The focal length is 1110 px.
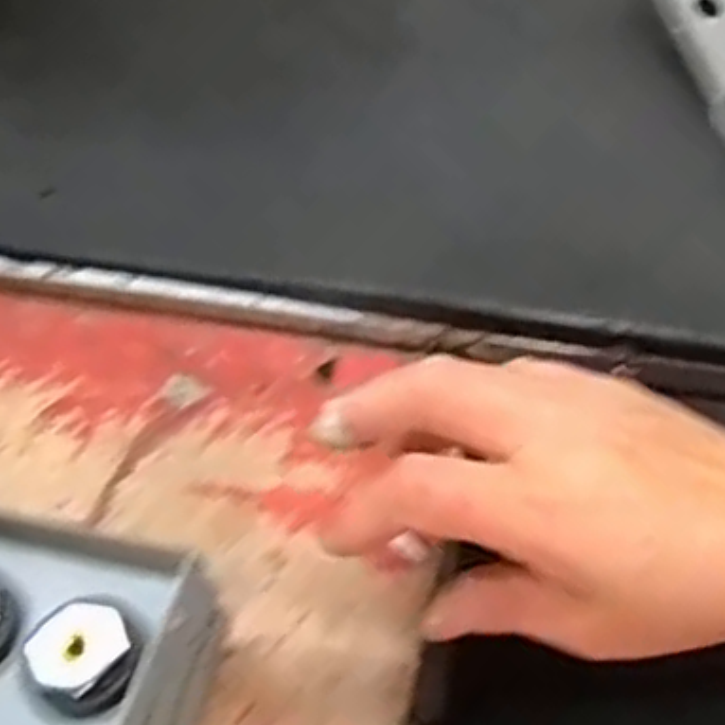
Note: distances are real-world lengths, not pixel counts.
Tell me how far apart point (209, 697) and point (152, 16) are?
0.982ft

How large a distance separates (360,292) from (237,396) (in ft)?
0.189

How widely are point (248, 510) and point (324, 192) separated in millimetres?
138

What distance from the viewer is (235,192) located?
0.452m

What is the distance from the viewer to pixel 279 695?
1.162 ft

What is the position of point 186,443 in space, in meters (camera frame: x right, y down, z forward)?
(-0.060, 0.029, 0.408)

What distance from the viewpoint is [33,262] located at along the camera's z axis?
1.448 feet

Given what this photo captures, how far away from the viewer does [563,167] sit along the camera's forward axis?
0.462m

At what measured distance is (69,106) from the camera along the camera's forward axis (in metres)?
0.483

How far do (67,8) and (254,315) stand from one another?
0.192 meters

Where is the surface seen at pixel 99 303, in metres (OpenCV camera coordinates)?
(-0.096, -0.022, 0.438)

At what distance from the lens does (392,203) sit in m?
0.460

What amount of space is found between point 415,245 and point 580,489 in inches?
7.45

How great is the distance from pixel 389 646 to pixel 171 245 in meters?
0.178

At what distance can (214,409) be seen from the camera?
16.25 inches

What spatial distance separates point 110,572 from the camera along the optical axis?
1.060 feet

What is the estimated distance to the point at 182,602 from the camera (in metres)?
0.313

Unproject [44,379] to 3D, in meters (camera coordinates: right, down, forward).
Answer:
(-0.111, 0.006, 0.423)
